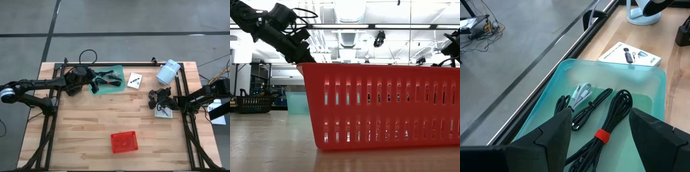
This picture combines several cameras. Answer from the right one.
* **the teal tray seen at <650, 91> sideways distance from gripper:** right by 113 millimetres
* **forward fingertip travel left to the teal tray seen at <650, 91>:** 183 millimetres
